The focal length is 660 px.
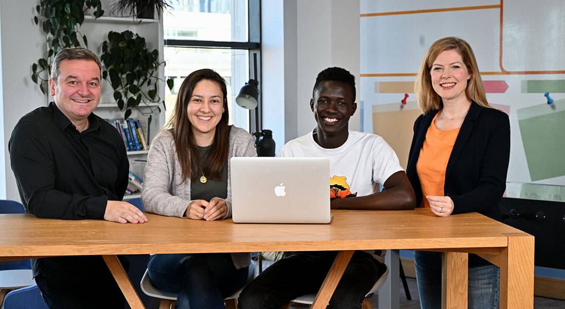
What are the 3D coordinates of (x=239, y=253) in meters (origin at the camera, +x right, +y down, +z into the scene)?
(-0.17, 0.38, 2.54)

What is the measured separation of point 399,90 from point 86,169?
2852mm

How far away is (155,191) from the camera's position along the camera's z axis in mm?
2547

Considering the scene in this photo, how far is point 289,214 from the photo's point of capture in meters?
2.29

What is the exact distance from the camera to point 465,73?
2680 millimetres

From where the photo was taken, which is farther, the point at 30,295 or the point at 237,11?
the point at 237,11

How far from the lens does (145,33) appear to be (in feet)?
16.7

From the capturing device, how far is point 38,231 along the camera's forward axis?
219 cm

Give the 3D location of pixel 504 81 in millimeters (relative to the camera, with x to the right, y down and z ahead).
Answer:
(1501, -494, 4461)

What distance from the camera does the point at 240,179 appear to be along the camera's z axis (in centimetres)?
224

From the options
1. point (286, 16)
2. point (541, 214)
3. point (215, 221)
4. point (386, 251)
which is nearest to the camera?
point (215, 221)

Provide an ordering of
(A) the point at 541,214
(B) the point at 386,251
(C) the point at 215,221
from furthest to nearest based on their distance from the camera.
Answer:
(A) the point at 541,214 → (B) the point at 386,251 → (C) the point at 215,221

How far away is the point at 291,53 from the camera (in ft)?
18.3

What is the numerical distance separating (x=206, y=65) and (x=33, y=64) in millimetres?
1699

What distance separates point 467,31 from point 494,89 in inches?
17.5

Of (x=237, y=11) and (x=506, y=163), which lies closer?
(x=506, y=163)

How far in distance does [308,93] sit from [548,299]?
2377 mm

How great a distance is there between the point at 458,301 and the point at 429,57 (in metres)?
1.00

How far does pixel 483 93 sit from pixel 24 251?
73.0 inches

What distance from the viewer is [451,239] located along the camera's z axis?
6.78 ft

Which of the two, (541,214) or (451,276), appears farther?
(541,214)

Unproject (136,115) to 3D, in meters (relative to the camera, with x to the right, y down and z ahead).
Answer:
(-1.13, -0.30, 5.12)

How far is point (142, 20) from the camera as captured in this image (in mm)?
4914
